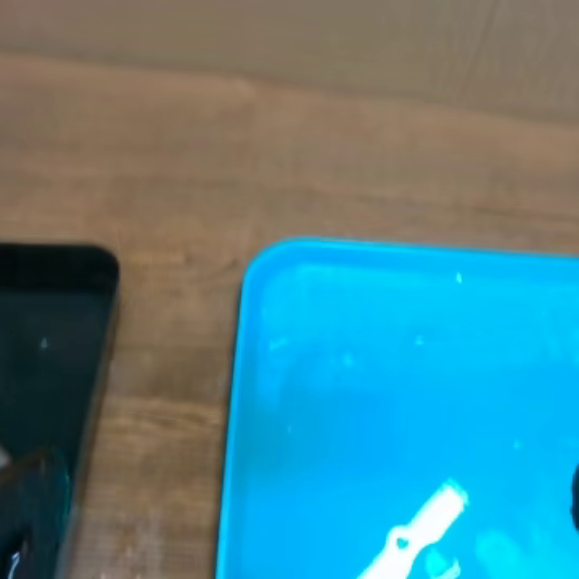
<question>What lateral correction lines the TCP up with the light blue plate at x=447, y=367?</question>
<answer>8.6 centimetres to the right</answer>
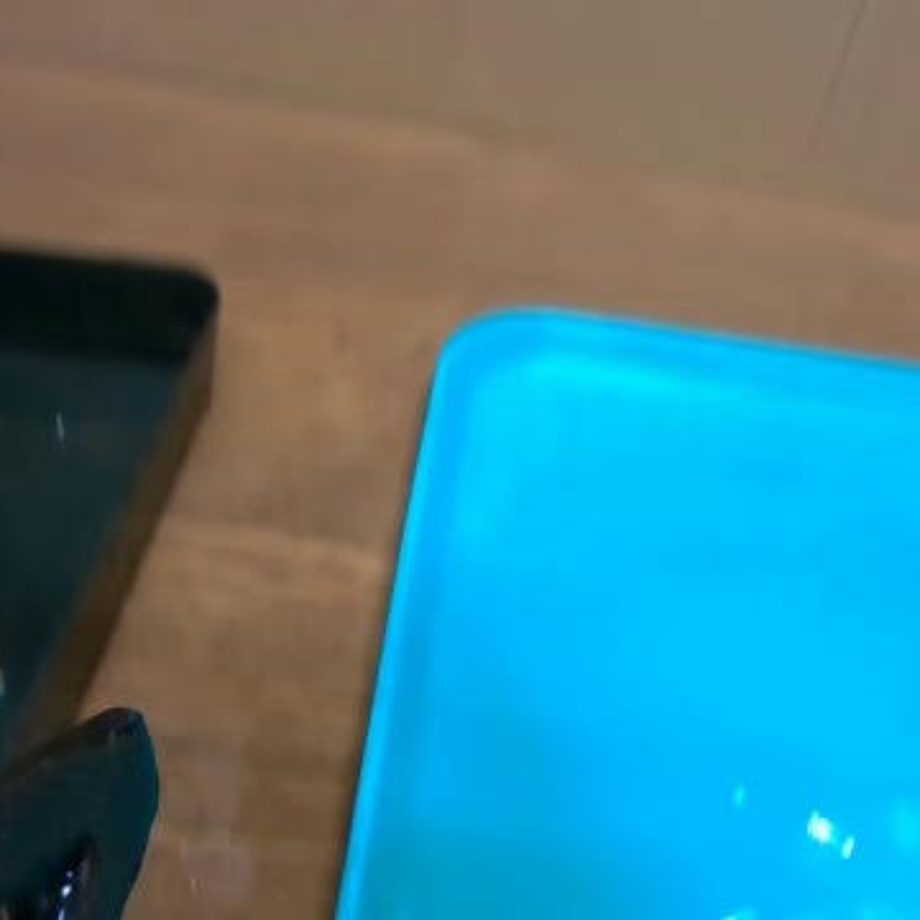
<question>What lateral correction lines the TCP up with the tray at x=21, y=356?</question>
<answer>20.2 centimetres to the left</answer>
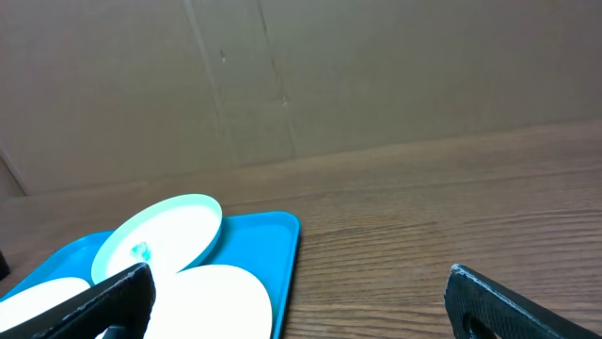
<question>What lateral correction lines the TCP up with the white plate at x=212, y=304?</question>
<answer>9.6 centimetres to the left</answer>
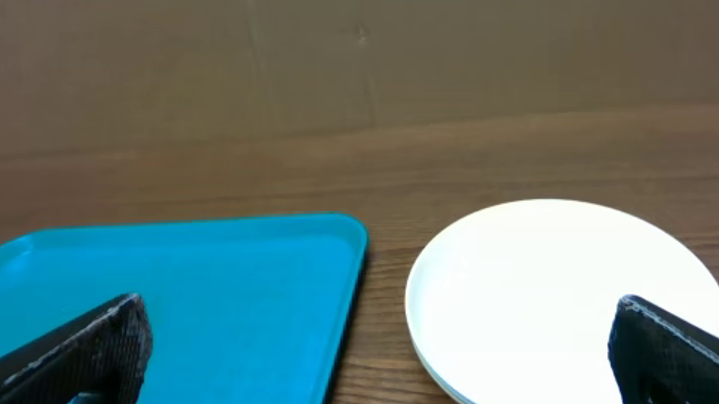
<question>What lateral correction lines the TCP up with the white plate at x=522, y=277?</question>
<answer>10.3 centimetres to the right</answer>
